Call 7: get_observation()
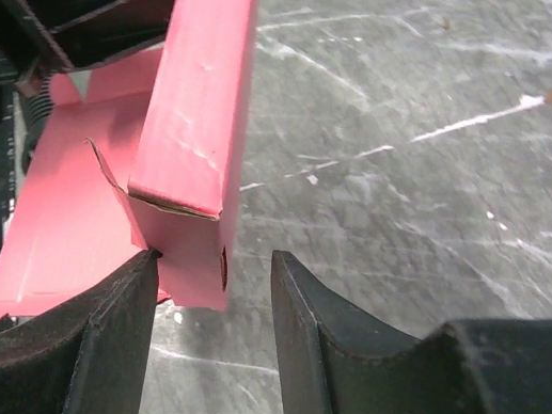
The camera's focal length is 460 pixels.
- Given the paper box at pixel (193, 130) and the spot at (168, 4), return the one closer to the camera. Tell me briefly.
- The paper box at pixel (193, 130) is closest.
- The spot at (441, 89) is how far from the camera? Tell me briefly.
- It's about 0.361 m away.
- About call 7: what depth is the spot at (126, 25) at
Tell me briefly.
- It's about 0.199 m away.
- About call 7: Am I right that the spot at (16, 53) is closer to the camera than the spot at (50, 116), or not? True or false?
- true
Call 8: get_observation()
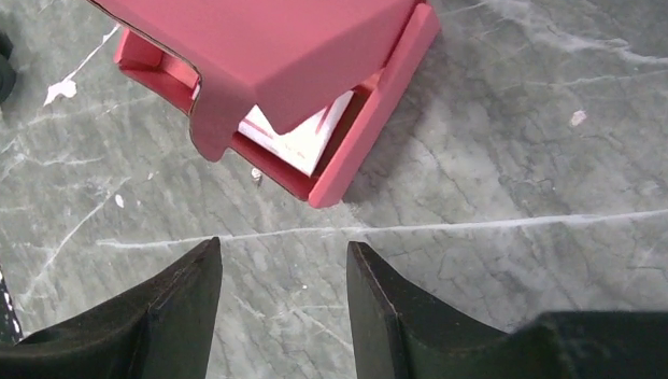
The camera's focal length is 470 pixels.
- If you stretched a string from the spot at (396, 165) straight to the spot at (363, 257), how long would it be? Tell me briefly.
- I get 0.074 m.
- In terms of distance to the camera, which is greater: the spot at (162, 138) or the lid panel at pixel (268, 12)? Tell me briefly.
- the spot at (162, 138)
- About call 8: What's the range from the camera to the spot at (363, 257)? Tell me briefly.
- Maybe 0.122 m.
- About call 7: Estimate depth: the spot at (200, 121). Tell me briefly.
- That's 0.122 m.
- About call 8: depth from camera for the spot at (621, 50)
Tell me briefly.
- About 0.157 m.
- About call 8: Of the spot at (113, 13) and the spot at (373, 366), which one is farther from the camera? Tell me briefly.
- The spot at (113, 13) is deeper.
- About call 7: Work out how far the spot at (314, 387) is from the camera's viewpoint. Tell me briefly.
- Maybe 0.075 m.
